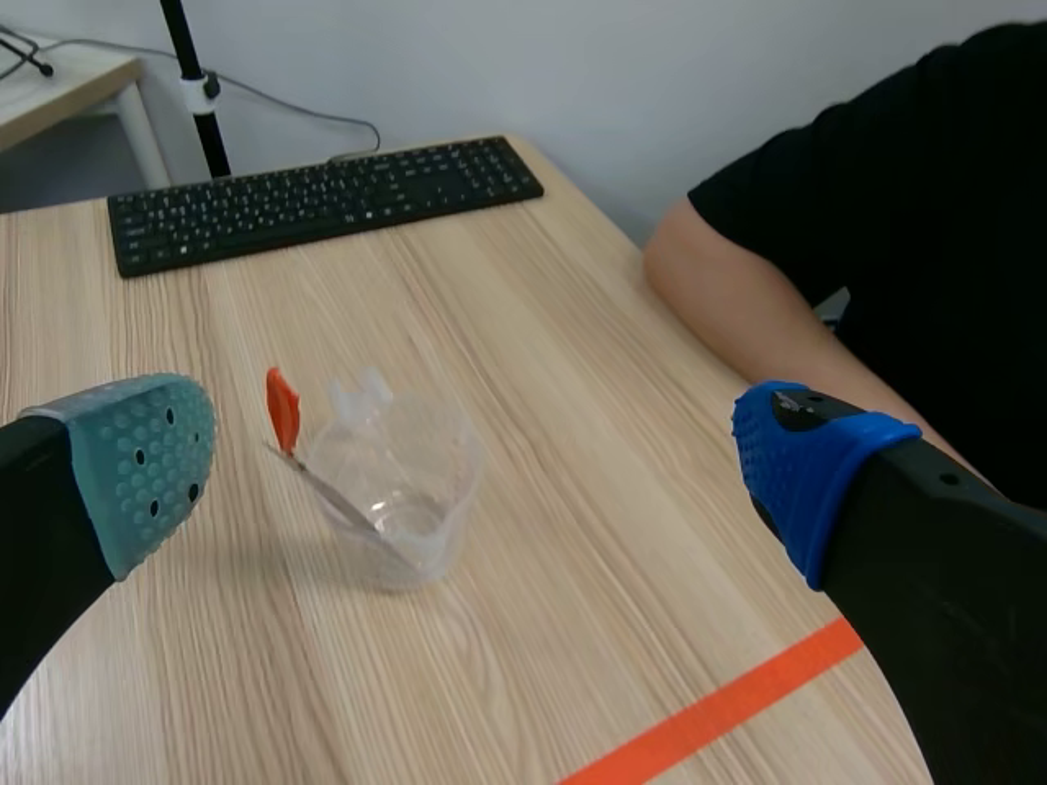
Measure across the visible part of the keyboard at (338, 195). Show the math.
True span ≈ 40.8 cm
Opposite edges: (113, 238), (523, 161)
Apparent span = sqrt((523 - 113)^2 + (238 - 161)^2) = 417 px
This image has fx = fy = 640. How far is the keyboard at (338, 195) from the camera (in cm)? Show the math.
Depth = focal length * true span / apparent span = 640 * 40.8 / 417 = 62.6 cm
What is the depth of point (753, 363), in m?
0.513
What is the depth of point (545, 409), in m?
0.487
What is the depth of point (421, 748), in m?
0.325
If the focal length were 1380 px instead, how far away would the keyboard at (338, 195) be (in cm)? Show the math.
Depth = focal length * true span / apparent span = 1380 * 40.8 / 417 = 135.0 cm
